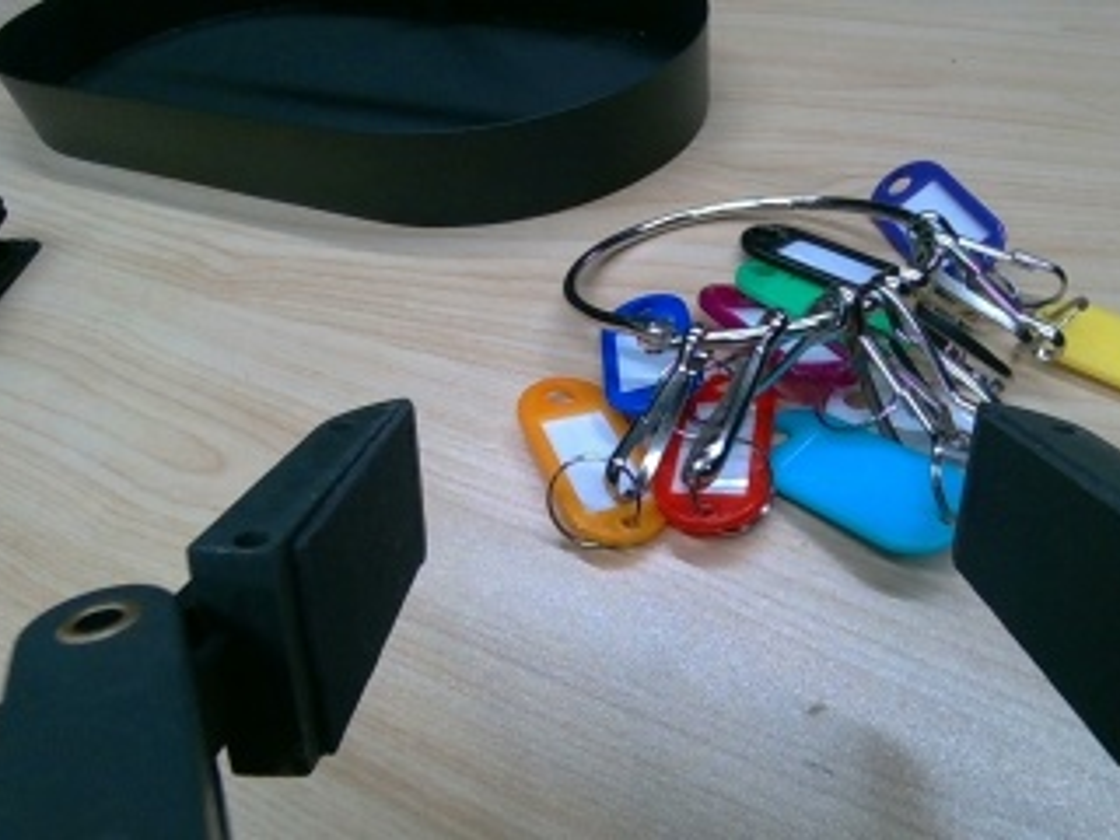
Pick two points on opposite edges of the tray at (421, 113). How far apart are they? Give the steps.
True size: about 24.6 cm
Edges: (26, 112), (705, 112)
Size in the image = 705 - 26 = 679 px
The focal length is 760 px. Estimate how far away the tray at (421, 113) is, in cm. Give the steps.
Distance from the camera = focal length * true size / size in the image = 760 * 24.6 / 679 = 27.5 cm
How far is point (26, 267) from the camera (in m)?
0.23
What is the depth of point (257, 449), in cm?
17.2
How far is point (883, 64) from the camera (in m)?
0.28
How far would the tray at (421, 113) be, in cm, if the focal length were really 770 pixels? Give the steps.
Distance from the camera = focal length * true size / size in the image = 770 * 24.6 / 679 = 27.9 cm
